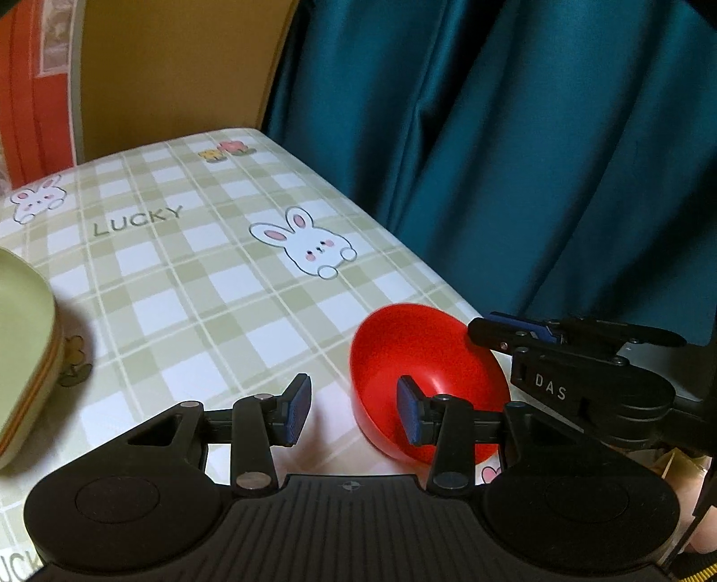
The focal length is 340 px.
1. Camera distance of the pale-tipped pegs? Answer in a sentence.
I can't see the pale-tipped pegs here.
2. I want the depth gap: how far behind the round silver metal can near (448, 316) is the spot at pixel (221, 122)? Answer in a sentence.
I can't answer that: there isn't a round silver metal can in the photo.
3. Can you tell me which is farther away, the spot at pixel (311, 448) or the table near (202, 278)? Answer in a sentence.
Looking at the spot at pixel (311, 448) and the table near (202, 278), the one further back is the table near (202, 278).
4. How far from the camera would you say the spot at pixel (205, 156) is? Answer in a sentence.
From the lens, the spot at pixel (205, 156) is about 0.369 m away.
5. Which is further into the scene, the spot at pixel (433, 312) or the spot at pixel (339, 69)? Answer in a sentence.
Between the spot at pixel (433, 312) and the spot at pixel (339, 69), the more distant from the lens is the spot at pixel (339, 69).
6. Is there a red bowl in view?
Yes
